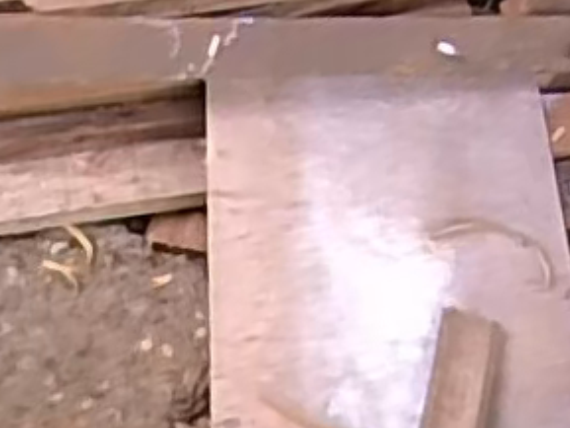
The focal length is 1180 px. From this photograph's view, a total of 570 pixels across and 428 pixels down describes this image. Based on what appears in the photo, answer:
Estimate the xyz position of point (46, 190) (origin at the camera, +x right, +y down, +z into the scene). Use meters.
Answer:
(-0.192, -0.019, 0.959)

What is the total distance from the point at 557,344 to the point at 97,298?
358 millimetres

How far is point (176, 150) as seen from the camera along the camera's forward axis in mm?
973

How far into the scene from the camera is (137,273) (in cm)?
95.3

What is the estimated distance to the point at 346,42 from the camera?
95.0 centimetres

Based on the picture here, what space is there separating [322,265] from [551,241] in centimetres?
18.0

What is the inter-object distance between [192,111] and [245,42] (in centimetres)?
8.1

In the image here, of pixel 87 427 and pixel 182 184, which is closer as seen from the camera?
pixel 87 427

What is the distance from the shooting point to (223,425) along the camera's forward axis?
0.842 m

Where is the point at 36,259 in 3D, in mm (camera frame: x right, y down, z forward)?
(-200, 36, 959)

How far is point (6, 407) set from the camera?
0.882 metres

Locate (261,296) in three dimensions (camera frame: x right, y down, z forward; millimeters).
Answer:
(-18, 62, 884)

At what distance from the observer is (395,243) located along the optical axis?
2.953 ft

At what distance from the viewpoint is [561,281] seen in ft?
2.929

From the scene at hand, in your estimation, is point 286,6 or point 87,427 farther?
point 286,6

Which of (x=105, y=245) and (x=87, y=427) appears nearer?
(x=87, y=427)

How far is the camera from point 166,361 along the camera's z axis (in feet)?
2.972

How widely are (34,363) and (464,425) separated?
327mm

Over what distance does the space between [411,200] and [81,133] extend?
27.6cm

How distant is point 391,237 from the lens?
35.53 inches

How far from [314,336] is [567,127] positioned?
28.5 cm
